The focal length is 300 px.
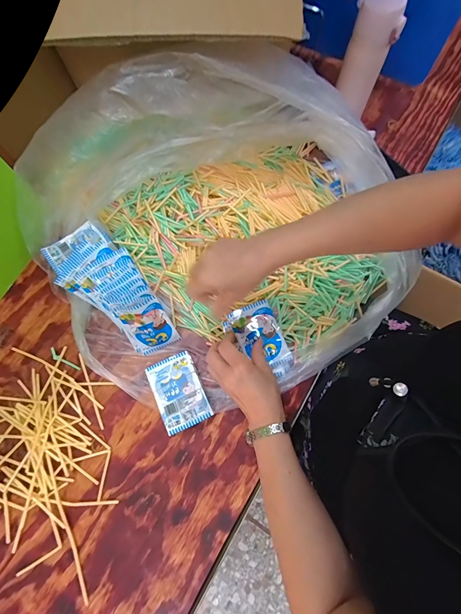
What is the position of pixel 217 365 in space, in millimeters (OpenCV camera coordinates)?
(-18, 80, 410)

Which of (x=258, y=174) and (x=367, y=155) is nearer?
(x=367, y=155)

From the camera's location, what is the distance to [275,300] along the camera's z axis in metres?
0.459

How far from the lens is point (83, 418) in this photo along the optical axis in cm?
45.8

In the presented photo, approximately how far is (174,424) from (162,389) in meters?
0.052

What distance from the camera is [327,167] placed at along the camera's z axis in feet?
1.805

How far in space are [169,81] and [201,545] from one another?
0.621 meters

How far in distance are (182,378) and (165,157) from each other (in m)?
0.330

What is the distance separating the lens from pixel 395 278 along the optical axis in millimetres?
489

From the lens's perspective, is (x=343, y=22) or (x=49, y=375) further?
(x=343, y=22)

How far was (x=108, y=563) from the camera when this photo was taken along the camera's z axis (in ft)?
1.329

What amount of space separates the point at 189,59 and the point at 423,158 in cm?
48.6

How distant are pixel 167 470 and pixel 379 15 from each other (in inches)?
29.72

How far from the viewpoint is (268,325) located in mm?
463

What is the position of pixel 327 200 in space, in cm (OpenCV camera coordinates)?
(17.1, -18.7, 52.6)

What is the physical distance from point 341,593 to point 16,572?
1.376ft

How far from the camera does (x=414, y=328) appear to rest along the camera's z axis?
0.504 m

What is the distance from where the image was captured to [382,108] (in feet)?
2.088

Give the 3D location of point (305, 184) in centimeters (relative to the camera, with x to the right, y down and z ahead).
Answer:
(13.3, -21.9, 53.3)

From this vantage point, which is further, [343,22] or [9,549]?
[343,22]

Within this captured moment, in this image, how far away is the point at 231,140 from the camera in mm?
468
